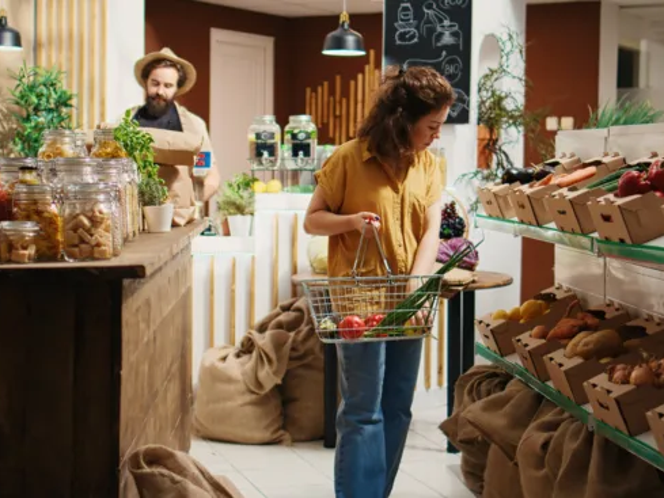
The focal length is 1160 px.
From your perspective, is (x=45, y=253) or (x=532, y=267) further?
(x=532, y=267)

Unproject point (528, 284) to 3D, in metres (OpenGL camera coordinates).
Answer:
(1.92, -0.34, -11.35)

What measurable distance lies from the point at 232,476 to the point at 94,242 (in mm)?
2194

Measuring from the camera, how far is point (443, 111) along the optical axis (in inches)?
148

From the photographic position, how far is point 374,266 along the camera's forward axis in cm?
376

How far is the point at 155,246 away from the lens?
10.5 ft

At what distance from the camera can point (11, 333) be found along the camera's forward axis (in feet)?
8.69

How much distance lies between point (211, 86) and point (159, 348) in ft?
28.2

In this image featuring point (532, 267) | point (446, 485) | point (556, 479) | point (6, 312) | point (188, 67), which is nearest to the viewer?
point (6, 312)

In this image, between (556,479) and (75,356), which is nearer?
(75,356)

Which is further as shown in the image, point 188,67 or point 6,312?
point 188,67

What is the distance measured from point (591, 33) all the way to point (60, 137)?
28.3ft

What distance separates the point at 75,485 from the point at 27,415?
197 mm

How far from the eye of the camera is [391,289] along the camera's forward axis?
3.63 metres

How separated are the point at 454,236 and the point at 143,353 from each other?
239 cm

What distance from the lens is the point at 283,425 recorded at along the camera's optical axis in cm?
540

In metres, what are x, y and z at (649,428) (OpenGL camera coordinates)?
(0.78, -0.44, -2.88)

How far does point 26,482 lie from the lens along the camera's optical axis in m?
2.68

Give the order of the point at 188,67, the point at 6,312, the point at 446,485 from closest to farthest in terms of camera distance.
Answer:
1. the point at 6,312
2. the point at 446,485
3. the point at 188,67

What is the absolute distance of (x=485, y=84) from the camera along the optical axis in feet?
21.2

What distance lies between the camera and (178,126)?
19.2 feet

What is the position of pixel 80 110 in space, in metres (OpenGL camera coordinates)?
(-1.90, 1.05, -8.72)

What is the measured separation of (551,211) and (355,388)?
83 cm
